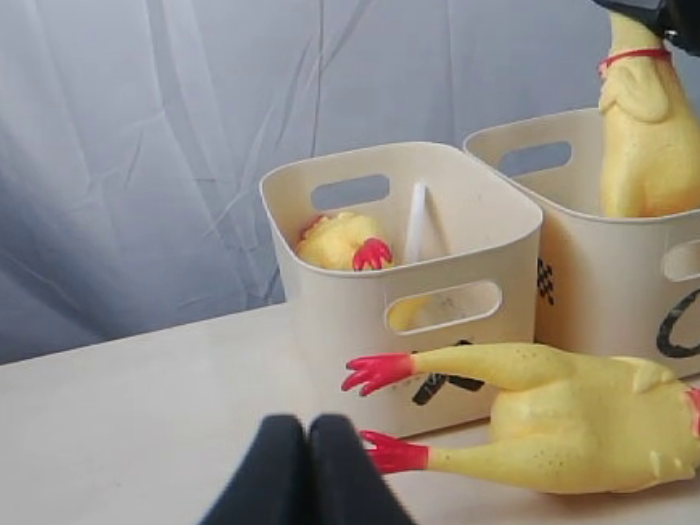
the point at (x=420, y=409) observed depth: 22.0 in.
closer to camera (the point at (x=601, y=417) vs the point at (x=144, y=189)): The point at (x=601, y=417).
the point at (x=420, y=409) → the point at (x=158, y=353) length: 10.9 in.
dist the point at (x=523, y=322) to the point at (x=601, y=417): 3.5 in.
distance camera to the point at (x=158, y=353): 28.3 in.
